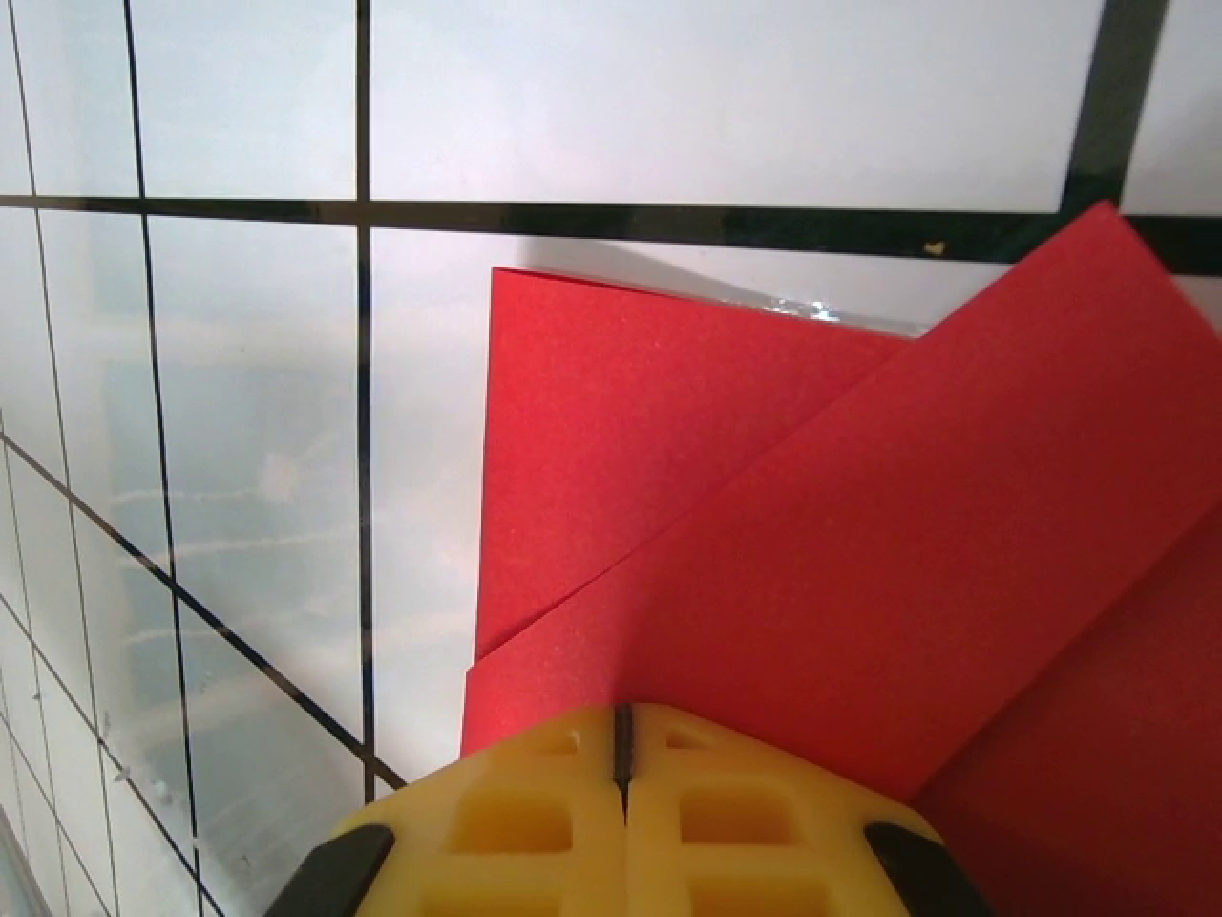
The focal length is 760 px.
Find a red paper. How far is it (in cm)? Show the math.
Position in the image: (867, 593)
Edge pixels: (772, 449), (979, 729)
Size in the image = √((979 − 772)² + (729 − 449)²) = 348 px
Physical size ≈ 3.0 cm
Distance from the camera = focal length × physical size / size in the image = 760 × 3.0 / 348 = 6.6 cm
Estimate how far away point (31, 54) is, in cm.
22.2
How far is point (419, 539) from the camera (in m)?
0.122
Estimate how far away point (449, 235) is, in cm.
10.5
